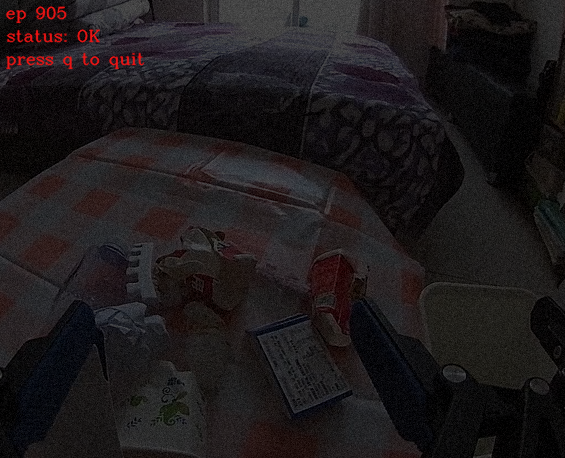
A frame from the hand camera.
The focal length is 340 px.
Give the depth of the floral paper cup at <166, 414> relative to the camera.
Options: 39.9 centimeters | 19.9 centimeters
19.9 centimeters
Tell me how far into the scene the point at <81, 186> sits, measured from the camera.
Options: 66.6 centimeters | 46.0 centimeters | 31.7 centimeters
46.0 centimeters
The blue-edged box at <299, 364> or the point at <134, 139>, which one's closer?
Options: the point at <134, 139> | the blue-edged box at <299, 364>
the blue-edged box at <299, 364>
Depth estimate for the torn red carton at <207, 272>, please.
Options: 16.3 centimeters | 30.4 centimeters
30.4 centimeters
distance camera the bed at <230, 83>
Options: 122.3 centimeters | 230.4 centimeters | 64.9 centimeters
64.9 centimeters
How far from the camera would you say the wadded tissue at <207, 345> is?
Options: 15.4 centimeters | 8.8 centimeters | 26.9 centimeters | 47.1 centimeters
26.9 centimeters
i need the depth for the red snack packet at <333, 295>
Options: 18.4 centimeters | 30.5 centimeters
30.5 centimeters
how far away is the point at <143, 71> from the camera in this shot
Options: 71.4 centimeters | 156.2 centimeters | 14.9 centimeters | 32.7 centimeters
71.4 centimeters
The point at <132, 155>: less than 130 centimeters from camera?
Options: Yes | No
Yes
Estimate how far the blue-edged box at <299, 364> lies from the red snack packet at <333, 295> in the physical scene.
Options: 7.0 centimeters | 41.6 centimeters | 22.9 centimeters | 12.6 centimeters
7.0 centimeters
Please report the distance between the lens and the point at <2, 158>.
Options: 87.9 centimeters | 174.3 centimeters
87.9 centimeters
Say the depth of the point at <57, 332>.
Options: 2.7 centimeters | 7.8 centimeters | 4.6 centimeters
7.8 centimeters
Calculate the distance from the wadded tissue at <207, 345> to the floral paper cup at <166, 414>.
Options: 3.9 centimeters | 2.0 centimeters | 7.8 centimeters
7.8 centimeters
